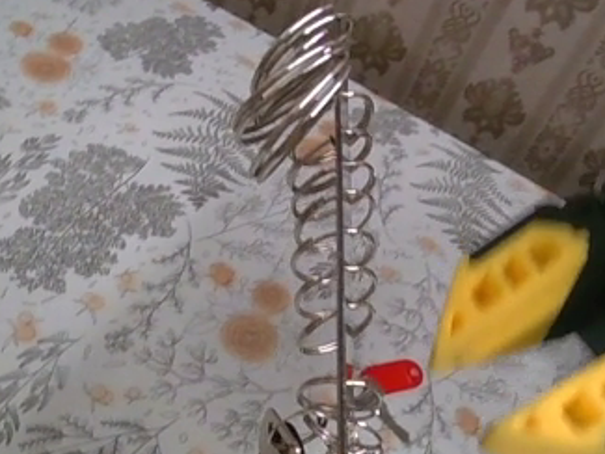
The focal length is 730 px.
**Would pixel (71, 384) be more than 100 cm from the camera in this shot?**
No.

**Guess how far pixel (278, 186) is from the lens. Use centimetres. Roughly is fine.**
61 cm.

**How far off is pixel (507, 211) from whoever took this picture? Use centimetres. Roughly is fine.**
68 cm.

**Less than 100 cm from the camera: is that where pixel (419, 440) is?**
Yes.

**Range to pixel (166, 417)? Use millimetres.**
435 mm.

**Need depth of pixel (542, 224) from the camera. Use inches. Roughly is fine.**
10 in.

